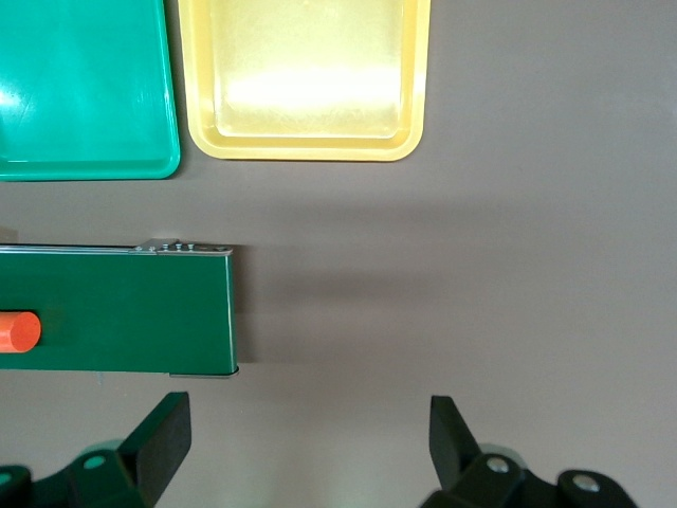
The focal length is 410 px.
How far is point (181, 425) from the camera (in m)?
0.143
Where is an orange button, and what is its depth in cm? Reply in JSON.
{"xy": [19, 327], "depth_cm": 45.2}
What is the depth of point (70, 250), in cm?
46.6
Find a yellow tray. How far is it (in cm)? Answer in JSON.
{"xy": [318, 79], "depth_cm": 47.0}
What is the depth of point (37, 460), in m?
0.618
